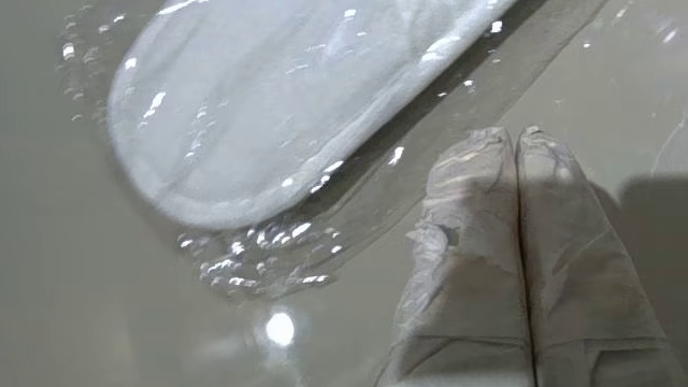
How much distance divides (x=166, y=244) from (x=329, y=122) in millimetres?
77

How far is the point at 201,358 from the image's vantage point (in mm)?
247

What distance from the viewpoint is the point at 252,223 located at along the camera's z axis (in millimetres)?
234

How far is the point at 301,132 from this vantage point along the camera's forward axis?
228 mm

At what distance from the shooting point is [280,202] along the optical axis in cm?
22.6

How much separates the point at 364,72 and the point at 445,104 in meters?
0.03

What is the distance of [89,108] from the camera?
0.911 ft

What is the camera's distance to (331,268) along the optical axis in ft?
0.75

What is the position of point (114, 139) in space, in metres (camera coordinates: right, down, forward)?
(-0.080, -0.019, 0.261)

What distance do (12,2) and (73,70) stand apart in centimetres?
4.6

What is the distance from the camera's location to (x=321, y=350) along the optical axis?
229 mm

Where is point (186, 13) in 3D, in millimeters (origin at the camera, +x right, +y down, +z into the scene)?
(-55, -64, 257)

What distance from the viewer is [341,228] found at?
8.89 inches

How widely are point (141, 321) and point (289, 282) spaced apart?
6.2 centimetres

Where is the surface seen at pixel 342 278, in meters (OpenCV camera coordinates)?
(0.000, 0.028, 0.226)

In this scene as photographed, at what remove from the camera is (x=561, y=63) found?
201mm

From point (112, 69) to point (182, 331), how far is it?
0.10 metres
